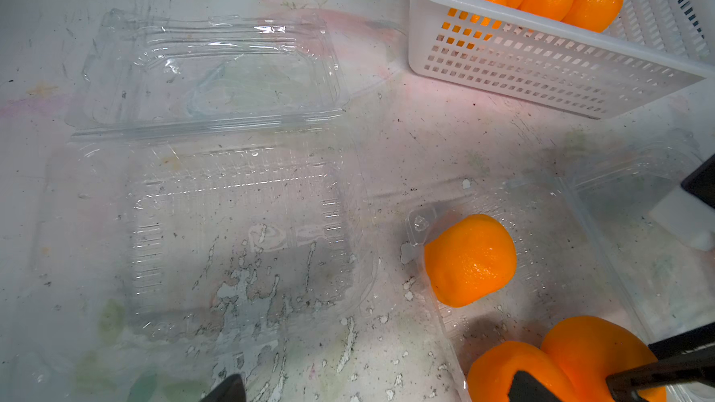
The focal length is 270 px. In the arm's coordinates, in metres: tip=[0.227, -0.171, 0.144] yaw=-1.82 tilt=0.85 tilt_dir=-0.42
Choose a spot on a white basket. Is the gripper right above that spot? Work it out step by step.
White basket: at (484, 45)
Where the gripper would land: (345, 350)
Error right in the image ≈ 0.123 m
Error up in the image ≈ 0.266 m
Image right, in the arm's axes = (cos(yaw), sin(yaw)) = (cos(-1.82), sin(-1.82)) = (-0.247, -0.969)
Image up, in the arm's axes = (-sin(yaw), cos(yaw)) = (0.969, -0.247)
Move = error right * image right + error up * image up = 0.123 * (-0.247, -0.969) + 0.266 * (0.969, -0.247) = (0.227, -0.185) m
Goal = tip + move = (0.227, -0.171) + (0.227, -0.185) = (0.454, -0.356) m
Length of the move = sqrt(0.227^2 + (-0.185)^2) = 0.293 m
Lined up (within 0.02 m)? 0.293 >= 0.02, so no
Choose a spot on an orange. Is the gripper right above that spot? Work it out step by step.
Orange: at (470, 261)
Where the gripper would land: (345, 350)
Error right in the image ≈ 0.083 m
Error up in the image ≈ 0.057 m
Image right, in the arm's axes = (cos(yaw), sin(yaw)) = (cos(-1.82), sin(-1.82)) = (-0.247, -0.969)
Image up, in the arm's axes = (-sin(yaw), cos(yaw)) = (0.969, -0.247)
Move = error right * image right + error up * image up = 0.083 * (-0.247, -0.969) + 0.057 * (0.969, -0.247) = (0.035, -0.095) m
Goal = tip + move = (0.227, -0.171) + (0.035, -0.095) = (0.262, -0.266) m
Length of the move = sqrt(0.035^2 + (-0.095)^2) = 0.101 m
Lined up (within 0.02 m)? 0.101 >= 0.02, so no
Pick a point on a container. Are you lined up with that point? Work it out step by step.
Container: at (602, 263)
Where the gripper would land: (345, 350)
Error right in the image ≈ 0.272 m
Error up in the image ≈ 0.076 m
Image right, in the arm's axes = (cos(yaw), sin(yaw)) = (cos(-1.82), sin(-1.82)) = (-0.247, -0.969)
Image up, in the arm's axes = (-sin(yaw), cos(yaw)) = (0.969, -0.247)
Move = error right * image right + error up * image up = 0.272 * (-0.247, -0.969) + 0.076 * (0.969, -0.247) = (0.006, -0.282) m
Goal = tip + move = (0.227, -0.171) + (0.006, -0.282) = (0.233, -0.453) m
Length of the move = sqrt(0.006^2 + (-0.282)^2) = 0.282 m
Lined up (within 0.02 m)? 0.282 >= 0.02, so no
